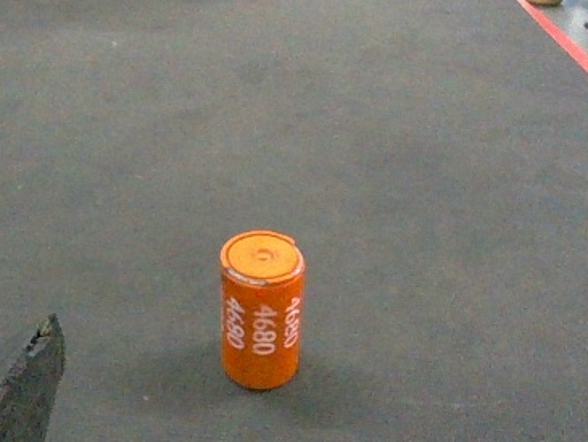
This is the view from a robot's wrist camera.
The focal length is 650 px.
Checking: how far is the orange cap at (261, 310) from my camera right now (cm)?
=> 33.9
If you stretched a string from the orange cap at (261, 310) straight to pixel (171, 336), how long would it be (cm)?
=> 9.2
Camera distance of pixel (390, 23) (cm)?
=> 104.6
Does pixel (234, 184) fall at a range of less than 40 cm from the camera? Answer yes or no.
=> No
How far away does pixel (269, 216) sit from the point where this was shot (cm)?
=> 53.2
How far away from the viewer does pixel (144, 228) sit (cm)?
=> 50.6
